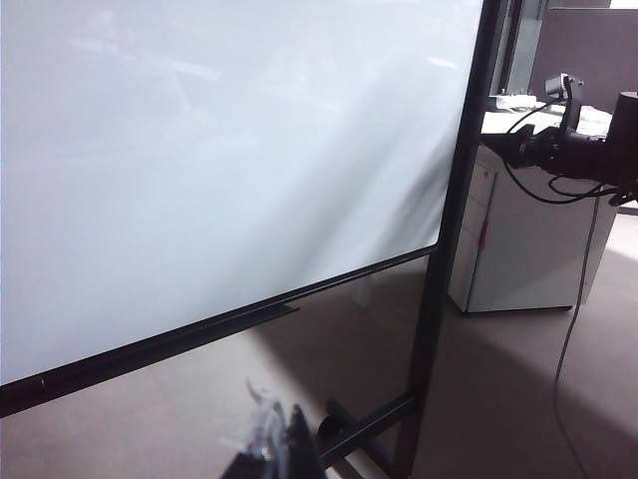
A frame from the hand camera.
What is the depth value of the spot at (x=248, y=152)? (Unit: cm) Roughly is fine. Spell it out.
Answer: Forty-seven centimetres.
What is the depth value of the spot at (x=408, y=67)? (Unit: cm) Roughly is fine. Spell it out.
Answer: Fifty-seven centimetres.
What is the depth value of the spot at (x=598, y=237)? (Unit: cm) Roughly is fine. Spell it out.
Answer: One hundred seventy-five centimetres.
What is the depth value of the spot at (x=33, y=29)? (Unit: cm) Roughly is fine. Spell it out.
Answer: Thirty-three centimetres.
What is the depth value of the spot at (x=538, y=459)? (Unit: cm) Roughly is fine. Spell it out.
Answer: One hundred nineteen centimetres.
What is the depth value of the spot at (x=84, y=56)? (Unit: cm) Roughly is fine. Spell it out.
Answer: Thirty-five centimetres.
